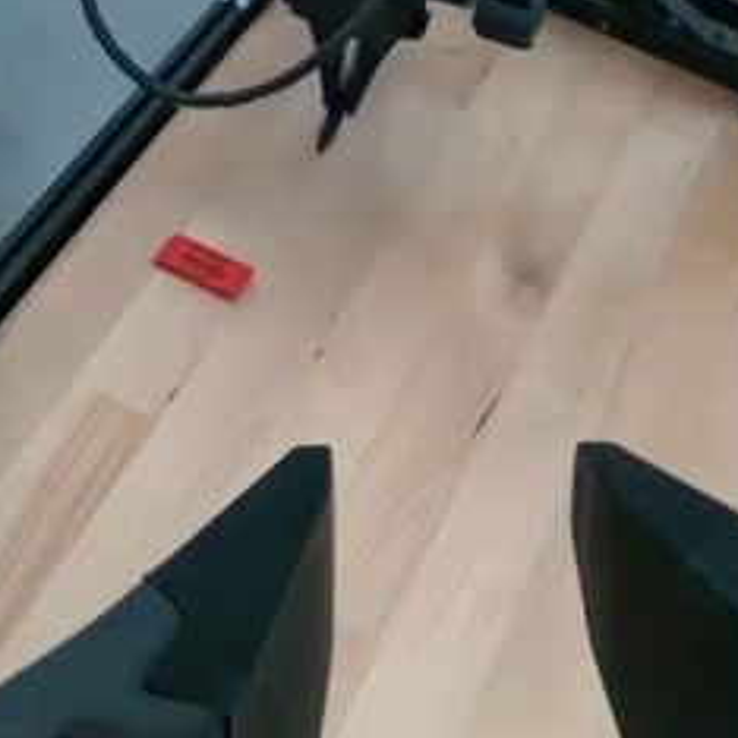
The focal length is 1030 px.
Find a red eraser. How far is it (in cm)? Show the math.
Location: (206, 266)
Edge pixels: (164, 246), (243, 285)
Apparent size = sqrt((243 - 164)^2 + (285 - 246)^2) = 88 px
Real size: about 4.7 cm
Depth = focal length * real size / apparent size = 1030 * 4.7 / 88 = 55.0 cm
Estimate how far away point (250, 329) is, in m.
0.524
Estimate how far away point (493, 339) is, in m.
0.537
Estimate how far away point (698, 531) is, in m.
0.086
